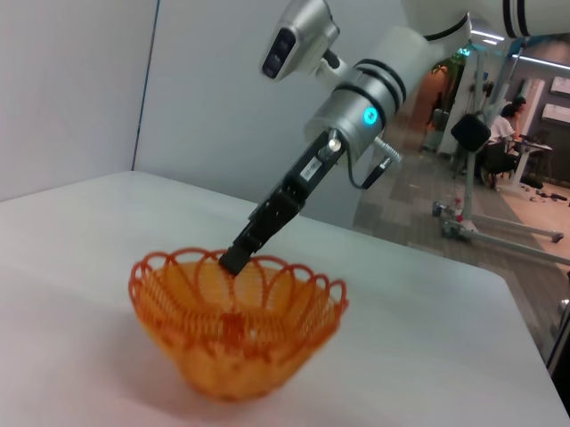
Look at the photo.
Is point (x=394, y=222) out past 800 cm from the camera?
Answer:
no
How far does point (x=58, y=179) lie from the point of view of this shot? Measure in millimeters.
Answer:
675
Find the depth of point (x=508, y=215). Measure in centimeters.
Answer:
442.7
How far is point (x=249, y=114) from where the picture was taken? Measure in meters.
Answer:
0.837
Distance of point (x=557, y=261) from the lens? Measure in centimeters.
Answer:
366.2
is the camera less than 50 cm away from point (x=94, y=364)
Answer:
yes
